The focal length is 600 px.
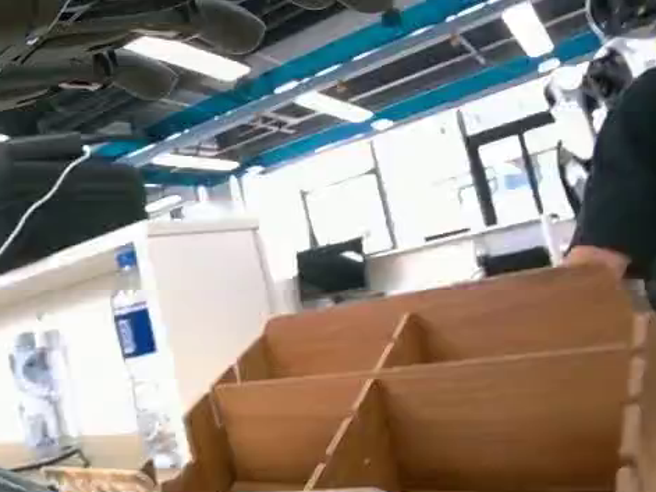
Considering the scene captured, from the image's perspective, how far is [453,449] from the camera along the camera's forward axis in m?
0.233

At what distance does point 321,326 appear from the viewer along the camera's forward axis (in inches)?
12.47

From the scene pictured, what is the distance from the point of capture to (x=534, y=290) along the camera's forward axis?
10.05 inches

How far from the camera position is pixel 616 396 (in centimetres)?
20.4

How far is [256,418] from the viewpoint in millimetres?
291

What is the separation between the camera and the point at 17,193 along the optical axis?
2.039 ft

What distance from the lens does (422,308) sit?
28.2 cm

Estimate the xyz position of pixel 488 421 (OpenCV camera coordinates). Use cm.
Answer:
(5.8, 6.4, 22.5)

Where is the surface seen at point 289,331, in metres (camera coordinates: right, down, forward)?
(-0.022, 0.046, 0.327)

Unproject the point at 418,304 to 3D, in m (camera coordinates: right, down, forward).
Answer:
(0.041, 0.027, 0.284)

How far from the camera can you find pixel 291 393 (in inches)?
10.94

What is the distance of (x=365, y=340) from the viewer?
30.3cm
